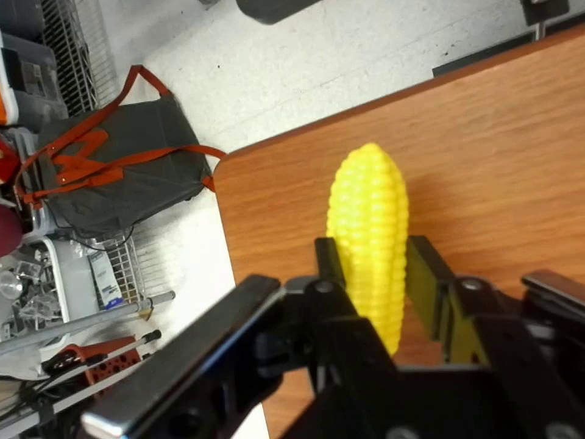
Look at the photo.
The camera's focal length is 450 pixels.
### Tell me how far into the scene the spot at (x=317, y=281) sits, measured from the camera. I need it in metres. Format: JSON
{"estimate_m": 0.129}

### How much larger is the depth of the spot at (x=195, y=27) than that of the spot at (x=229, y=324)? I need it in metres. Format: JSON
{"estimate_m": 1.114}

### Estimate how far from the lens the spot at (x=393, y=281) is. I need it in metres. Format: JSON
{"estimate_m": 0.169}

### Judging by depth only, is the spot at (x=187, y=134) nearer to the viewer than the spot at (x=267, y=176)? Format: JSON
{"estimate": false}

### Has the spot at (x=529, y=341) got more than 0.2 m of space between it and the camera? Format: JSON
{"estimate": false}

